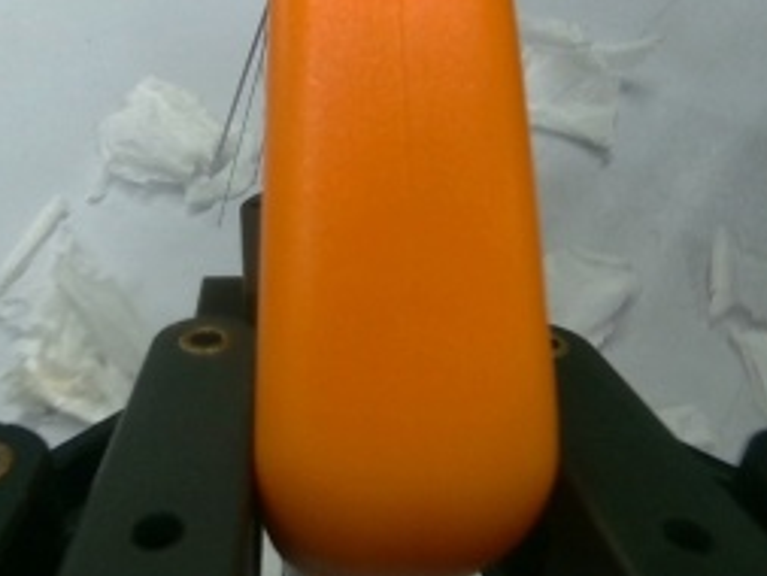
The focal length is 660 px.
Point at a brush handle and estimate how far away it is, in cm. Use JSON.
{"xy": [404, 392], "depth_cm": 6.3}
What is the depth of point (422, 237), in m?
0.067
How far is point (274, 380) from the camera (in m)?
0.066
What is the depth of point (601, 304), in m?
0.207
